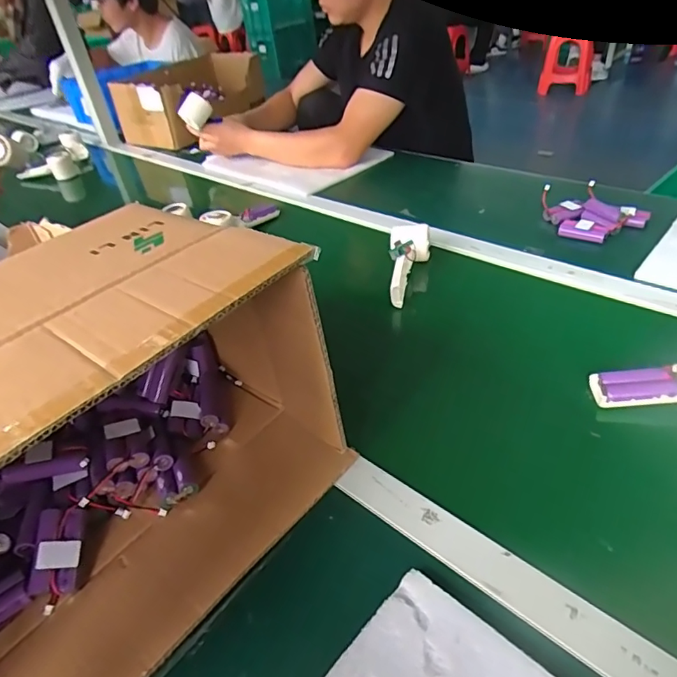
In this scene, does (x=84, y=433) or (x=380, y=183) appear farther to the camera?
(x=380, y=183)

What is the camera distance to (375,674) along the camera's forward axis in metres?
0.341

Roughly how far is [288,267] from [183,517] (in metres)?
0.259

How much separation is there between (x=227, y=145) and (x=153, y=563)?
0.985 metres

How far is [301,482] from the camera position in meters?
0.466

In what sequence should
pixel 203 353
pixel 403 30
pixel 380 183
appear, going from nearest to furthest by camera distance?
pixel 203 353
pixel 403 30
pixel 380 183

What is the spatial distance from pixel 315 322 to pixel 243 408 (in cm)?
21.0

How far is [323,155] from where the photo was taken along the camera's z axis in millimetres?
1119

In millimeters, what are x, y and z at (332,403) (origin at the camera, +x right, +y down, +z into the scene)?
(-5, 57, 437)

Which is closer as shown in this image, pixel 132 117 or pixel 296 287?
pixel 296 287

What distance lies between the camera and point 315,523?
1.471 feet

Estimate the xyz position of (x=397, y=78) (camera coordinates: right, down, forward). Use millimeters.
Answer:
(129, -570, 1096)

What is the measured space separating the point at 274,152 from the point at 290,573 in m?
0.945

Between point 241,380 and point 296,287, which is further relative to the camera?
point 241,380

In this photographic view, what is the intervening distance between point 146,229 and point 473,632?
41.4 cm

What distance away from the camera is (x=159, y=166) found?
1.433 meters

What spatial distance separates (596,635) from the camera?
353mm

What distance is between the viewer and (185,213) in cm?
88.4

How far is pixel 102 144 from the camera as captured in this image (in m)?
1.510

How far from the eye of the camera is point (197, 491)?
46.9cm

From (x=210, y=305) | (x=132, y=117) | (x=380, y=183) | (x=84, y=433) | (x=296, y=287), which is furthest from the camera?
(x=132, y=117)

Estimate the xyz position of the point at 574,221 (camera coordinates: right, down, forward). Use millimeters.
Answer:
(373, -185, 793)

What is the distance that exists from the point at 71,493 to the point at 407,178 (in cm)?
107.3
